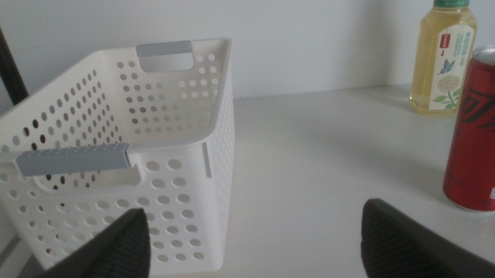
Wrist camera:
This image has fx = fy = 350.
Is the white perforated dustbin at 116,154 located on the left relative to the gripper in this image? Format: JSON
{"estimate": true}
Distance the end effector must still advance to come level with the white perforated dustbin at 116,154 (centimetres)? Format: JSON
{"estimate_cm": 10.7}
